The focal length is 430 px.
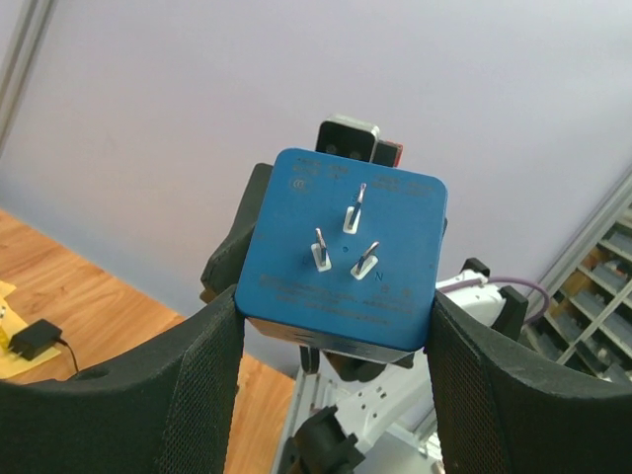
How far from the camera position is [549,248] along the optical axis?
0.764 meters

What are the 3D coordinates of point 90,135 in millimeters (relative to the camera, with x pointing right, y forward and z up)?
(-421, 817, 189)

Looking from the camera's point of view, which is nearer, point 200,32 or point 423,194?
point 423,194

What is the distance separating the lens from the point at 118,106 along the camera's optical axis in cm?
79.6

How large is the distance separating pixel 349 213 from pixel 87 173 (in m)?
0.844

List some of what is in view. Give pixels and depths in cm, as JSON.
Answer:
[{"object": "blue cube plug", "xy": [343, 257], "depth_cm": 13.0}]

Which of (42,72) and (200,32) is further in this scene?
(42,72)

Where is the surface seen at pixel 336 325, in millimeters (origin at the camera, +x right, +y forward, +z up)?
(6, 124, -26)

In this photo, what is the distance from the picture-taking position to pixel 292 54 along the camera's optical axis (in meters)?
0.734

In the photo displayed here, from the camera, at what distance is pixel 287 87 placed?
750 mm

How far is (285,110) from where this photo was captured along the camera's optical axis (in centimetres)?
76.1

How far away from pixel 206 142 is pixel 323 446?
1.811 feet

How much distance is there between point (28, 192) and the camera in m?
0.862

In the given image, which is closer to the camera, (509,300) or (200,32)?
(509,300)

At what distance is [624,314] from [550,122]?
422.9 centimetres

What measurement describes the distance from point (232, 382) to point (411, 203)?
3.01 inches

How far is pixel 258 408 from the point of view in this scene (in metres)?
0.723

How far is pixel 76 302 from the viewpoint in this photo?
70.9 centimetres
